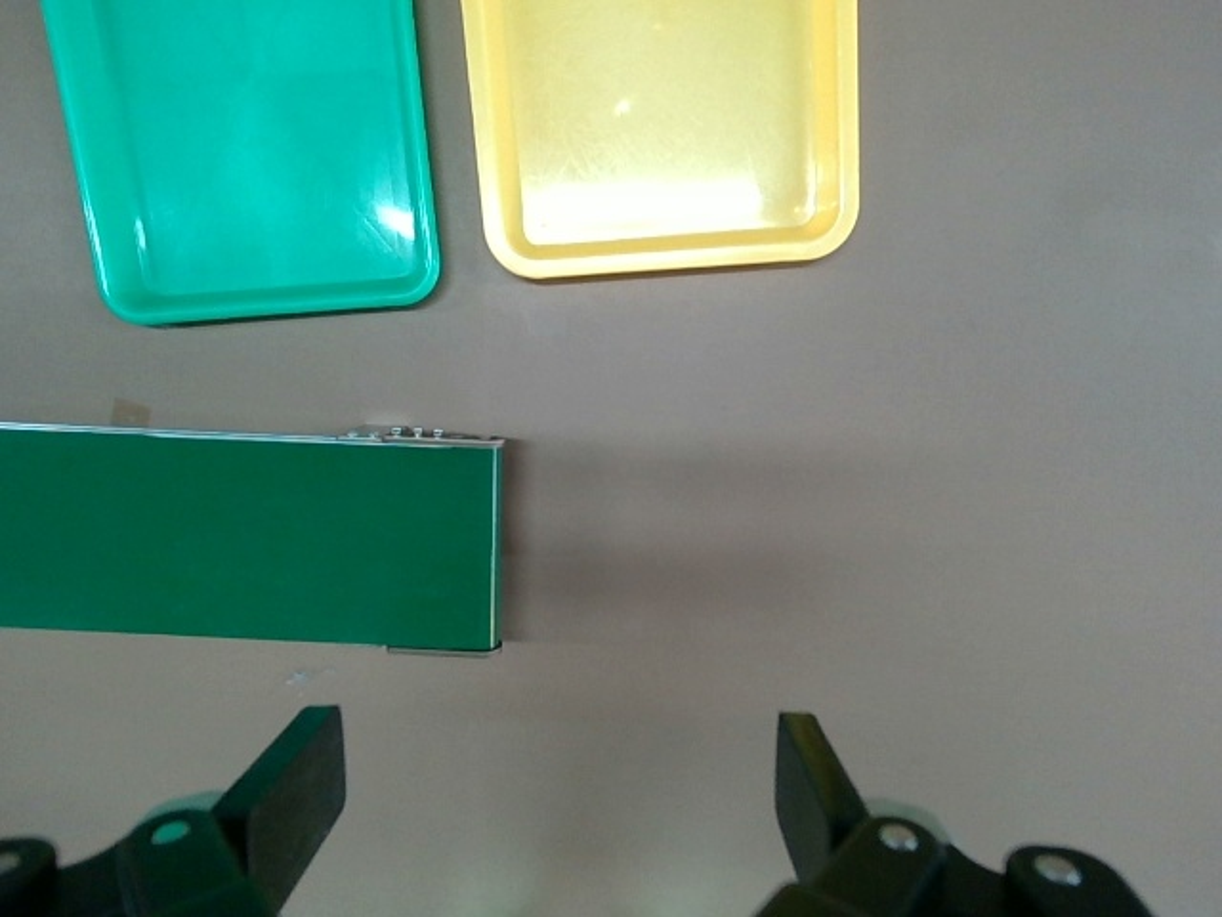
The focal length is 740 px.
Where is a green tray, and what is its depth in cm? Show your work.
Pixel: (249, 138)
Edges: (76, 164), (424, 137)
Span in the image = √((424 − 76)² + (164 − 137)²) = 349 px
Actual span ≈ 24.8 cm
Distance from the camera = focal length × actual span / span in the image = 740 × 24.8 / 349 = 52.6 cm
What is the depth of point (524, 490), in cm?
58.1
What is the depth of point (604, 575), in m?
0.594
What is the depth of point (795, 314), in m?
0.552
